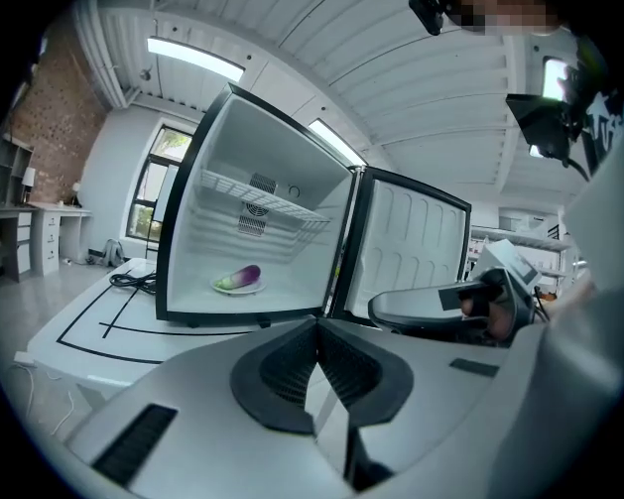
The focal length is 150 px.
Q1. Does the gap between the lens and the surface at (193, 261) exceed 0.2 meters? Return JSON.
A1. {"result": true}

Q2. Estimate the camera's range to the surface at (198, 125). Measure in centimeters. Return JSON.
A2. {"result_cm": 17.4}

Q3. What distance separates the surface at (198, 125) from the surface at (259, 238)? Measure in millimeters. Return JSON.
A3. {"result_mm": 368}

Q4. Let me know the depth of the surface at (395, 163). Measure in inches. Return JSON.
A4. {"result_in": 95.0}

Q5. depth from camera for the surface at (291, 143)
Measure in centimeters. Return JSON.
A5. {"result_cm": 32.6}

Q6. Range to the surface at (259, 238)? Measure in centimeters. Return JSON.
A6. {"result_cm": 49.8}

